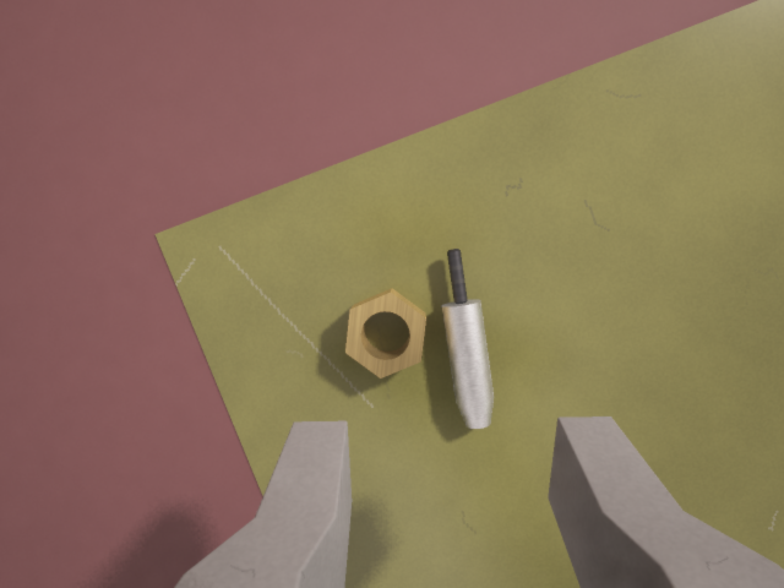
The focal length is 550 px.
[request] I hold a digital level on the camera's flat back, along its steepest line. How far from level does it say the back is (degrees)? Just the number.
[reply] 7
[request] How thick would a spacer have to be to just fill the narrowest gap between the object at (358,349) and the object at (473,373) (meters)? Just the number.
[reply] 0.004
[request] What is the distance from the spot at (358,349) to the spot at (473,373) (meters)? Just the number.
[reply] 0.030
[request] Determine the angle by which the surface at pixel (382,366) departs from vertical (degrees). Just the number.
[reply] 89
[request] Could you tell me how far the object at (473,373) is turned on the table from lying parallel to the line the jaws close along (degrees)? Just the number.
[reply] 82
